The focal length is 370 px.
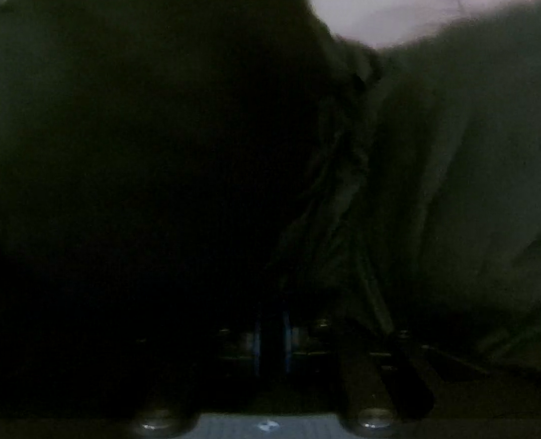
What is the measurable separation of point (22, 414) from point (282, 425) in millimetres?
49

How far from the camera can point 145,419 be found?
0.057 metres

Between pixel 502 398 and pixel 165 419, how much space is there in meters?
0.066

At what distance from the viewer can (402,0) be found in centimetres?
34.9

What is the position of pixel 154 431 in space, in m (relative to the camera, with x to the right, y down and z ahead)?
(-0.020, 0.037, 0.056)

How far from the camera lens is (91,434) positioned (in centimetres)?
5.1

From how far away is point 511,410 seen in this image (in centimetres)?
5.4

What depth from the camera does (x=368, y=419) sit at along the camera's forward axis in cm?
5.9

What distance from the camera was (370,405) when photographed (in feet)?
0.203

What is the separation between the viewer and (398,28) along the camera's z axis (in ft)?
1.220

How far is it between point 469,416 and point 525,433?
12 millimetres

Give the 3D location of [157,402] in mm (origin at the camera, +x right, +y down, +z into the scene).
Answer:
(-21, 34, 61)

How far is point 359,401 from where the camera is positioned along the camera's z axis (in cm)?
6.4

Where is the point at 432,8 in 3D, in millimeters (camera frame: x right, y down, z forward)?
(184, -239, 342)

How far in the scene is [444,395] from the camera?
6.2 centimetres
